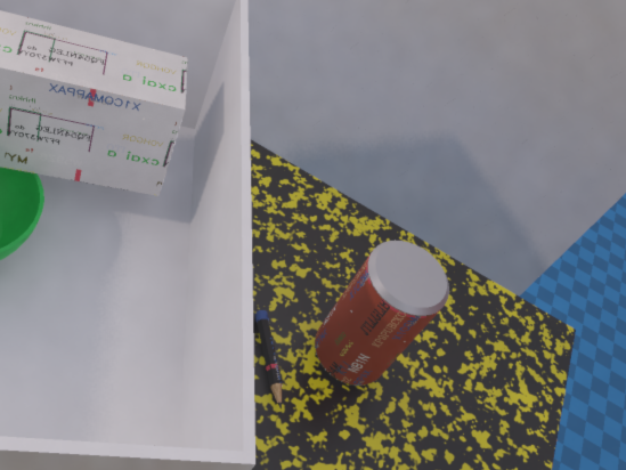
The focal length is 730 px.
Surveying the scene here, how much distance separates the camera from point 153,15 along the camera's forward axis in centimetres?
60.7

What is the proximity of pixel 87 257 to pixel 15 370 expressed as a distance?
0.360 feet

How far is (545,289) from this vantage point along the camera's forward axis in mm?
2061

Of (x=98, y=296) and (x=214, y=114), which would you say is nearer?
(x=98, y=296)

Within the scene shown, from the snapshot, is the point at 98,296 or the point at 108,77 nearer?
the point at 108,77

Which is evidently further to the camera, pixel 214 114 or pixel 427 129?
pixel 427 129

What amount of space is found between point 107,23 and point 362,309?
1.052ft

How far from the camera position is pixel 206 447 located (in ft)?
1.42

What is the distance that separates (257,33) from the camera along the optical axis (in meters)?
0.90

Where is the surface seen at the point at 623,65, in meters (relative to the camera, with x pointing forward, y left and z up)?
(0.747, -0.323, 0.176)

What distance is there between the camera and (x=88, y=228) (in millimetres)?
601

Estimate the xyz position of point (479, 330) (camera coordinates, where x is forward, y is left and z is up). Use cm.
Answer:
(68.7, -15.9, -9.1)

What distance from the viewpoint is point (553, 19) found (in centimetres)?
74.5

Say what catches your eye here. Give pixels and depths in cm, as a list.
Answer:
- can [381, 312]: 52.1 cm
- pencil [269, 355]: 58.0 cm

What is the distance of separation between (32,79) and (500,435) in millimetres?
465

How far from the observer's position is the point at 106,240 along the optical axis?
0.60m

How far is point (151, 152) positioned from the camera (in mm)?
551
